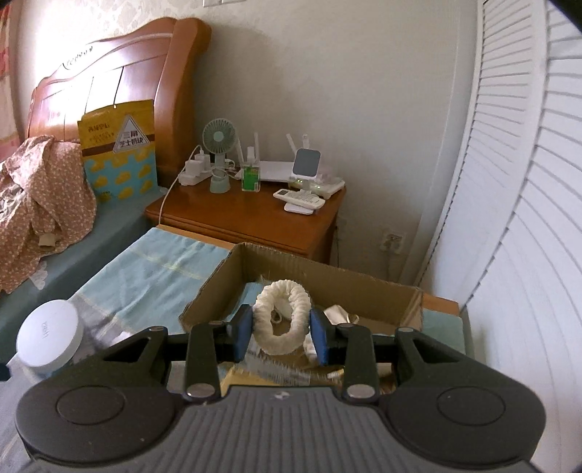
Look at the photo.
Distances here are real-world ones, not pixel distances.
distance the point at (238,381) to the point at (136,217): 25.4 in
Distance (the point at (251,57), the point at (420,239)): 33.2 in
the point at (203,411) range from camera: 1.9 in
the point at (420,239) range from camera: 33.3 in
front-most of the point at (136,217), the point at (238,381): the point at (238,381)
